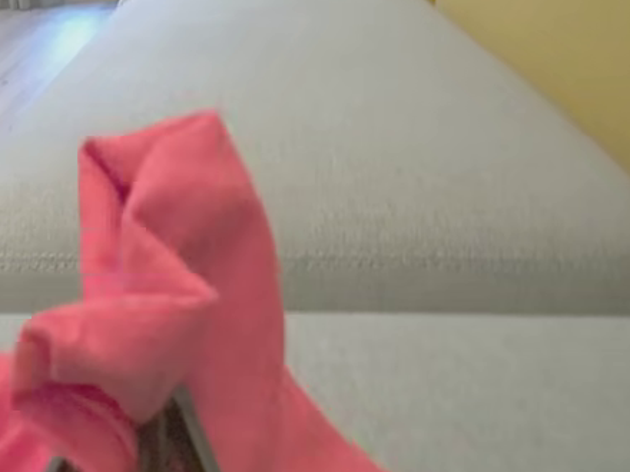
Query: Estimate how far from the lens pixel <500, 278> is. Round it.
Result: The range from the camera to pixel <500, 278> is 49 cm.
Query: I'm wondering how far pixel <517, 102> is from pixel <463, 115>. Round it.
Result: The distance separating pixel <463, 115> and pixel <517, 102> is roughly 9 cm.
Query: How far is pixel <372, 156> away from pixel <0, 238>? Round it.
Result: The distance from pixel <372, 156> to pixel <0, 238> is 28 cm.
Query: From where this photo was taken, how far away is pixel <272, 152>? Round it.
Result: Seen from the camera, pixel <272, 152> lies at a depth of 56 cm.
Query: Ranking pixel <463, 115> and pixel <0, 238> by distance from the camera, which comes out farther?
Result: When pixel <463, 115> and pixel <0, 238> are compared by camera distance, the farther is pixel <463, 115>.
